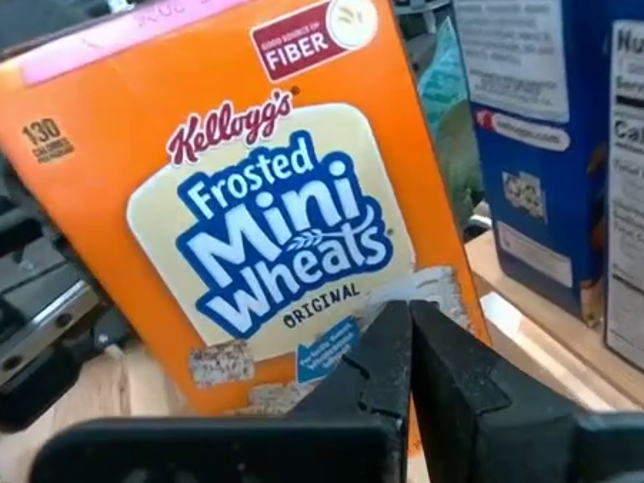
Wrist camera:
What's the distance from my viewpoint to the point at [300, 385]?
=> 11.1 centimeters.
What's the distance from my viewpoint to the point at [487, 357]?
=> 7.2 centimeters.
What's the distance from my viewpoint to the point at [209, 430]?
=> 3.5 centimeters.
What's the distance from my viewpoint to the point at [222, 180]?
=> 9.2 centimeters.
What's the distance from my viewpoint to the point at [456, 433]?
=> 6.6 centimeters.
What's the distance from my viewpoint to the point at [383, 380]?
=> 6.5 centimeters.
